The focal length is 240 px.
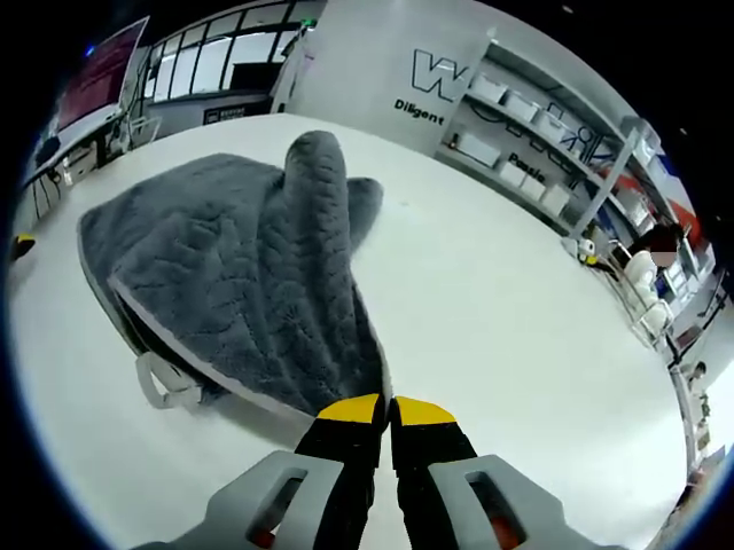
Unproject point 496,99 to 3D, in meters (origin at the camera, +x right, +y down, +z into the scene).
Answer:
(0.946, -1.551, 1.395)

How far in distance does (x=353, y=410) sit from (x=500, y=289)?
0.288 m

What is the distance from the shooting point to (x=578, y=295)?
44.1 centimetres

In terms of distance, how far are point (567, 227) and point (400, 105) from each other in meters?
2.017

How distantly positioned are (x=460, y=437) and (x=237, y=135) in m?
0.708

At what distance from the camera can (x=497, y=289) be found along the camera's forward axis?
0.308m

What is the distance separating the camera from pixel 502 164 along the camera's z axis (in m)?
1.825

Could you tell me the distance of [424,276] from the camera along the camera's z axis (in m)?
0.269

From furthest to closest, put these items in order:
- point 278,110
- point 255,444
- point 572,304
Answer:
point 278,110 > point 572,304 > point 255,444

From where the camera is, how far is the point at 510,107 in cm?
141.2

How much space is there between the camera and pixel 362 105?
2.024 m

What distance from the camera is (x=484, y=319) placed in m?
0.253

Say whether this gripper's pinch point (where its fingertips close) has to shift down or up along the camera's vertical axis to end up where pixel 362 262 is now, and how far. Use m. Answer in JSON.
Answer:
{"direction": "up", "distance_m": 0.079}

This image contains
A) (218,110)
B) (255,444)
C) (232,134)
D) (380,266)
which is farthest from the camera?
(218,110)

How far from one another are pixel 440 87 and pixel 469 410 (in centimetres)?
265.3

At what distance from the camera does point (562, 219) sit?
172.7 centimetres

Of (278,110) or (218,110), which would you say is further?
(278,110)

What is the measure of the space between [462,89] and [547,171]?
1.347 meters

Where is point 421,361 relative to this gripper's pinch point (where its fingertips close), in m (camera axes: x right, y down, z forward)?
(0.021, 0.006, 0.061)

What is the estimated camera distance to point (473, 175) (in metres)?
2.108

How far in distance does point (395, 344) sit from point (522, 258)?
1.234 feet

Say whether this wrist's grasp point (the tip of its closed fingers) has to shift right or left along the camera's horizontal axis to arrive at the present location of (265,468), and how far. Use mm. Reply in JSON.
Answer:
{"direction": "left", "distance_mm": 44}

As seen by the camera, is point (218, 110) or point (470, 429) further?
point (218, 110)

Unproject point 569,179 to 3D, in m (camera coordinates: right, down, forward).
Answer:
(2.074, -1.180, 1.889)

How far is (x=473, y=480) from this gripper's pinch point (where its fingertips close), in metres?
0.079

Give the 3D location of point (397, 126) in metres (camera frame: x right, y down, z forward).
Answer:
(0.163, -1.659, 2.129)
